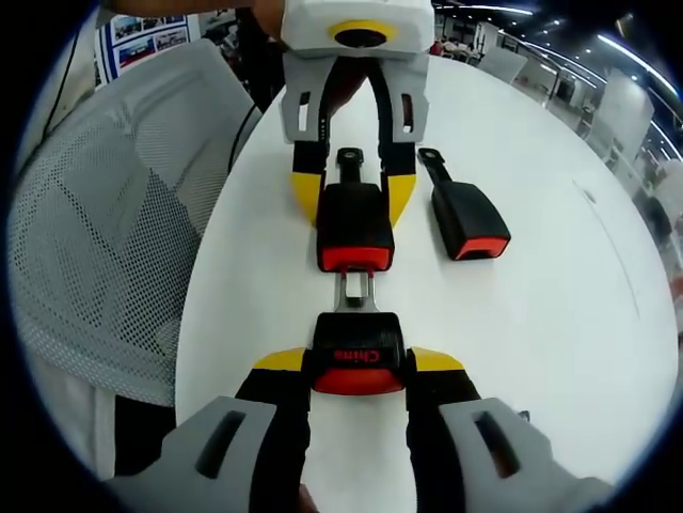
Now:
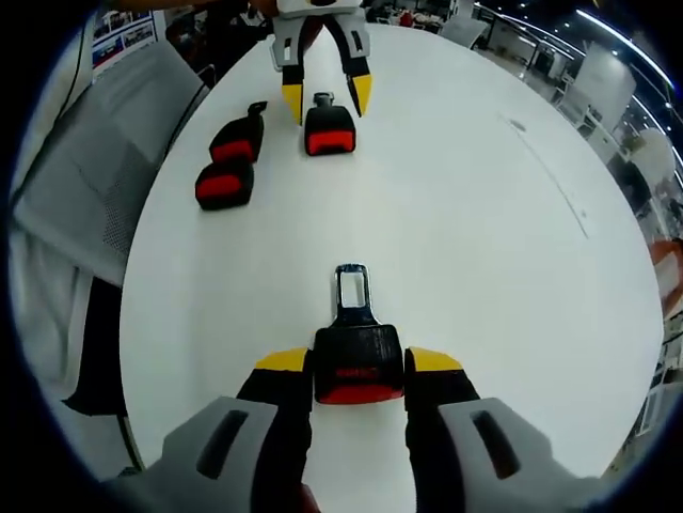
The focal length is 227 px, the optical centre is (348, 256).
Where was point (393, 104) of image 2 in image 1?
[499, 171]
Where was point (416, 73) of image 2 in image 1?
[495, 123]
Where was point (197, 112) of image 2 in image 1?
[254, 137]
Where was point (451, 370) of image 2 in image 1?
on the gripper
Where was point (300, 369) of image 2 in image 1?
on the gripper
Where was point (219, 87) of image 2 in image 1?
[276, 107]
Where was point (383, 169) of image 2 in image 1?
[523, 277]
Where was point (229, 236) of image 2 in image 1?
hidden
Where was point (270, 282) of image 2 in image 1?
hidden
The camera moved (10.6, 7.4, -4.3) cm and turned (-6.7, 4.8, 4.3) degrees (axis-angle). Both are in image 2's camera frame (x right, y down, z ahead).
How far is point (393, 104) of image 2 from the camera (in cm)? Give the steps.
Same point in image 1: (499, 171)
Lens distortion: too large to triangulate
Depth by eye ~ 28.8 cm
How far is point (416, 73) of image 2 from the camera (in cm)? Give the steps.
Same point in image 1: (495, 123)
Lens distortion: too large to triangulate
Depth by eye ~ 38.0 cm
